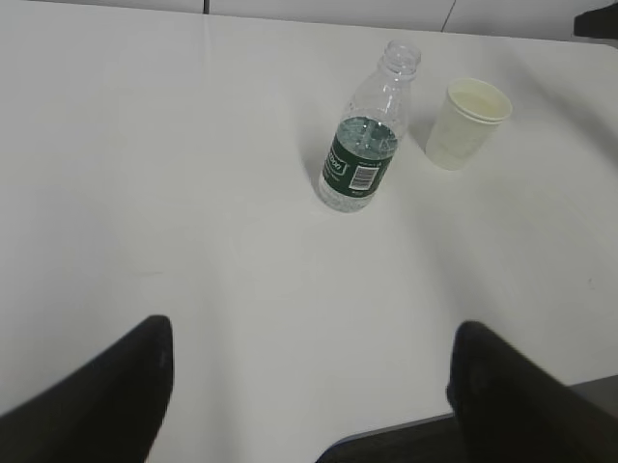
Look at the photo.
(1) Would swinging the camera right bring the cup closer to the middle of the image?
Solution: yes
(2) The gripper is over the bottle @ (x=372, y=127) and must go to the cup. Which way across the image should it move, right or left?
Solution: right
